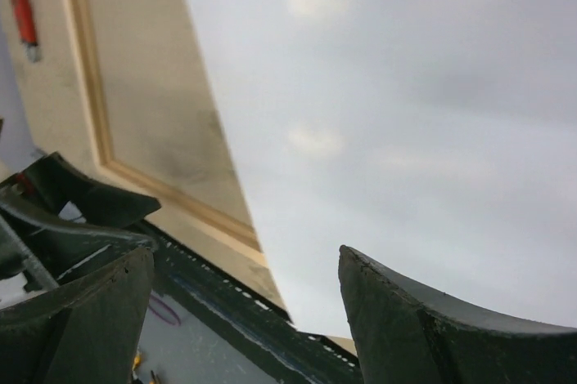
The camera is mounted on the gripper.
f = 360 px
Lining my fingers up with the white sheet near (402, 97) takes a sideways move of 100 mm right.
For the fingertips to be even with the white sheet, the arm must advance 116 mm.
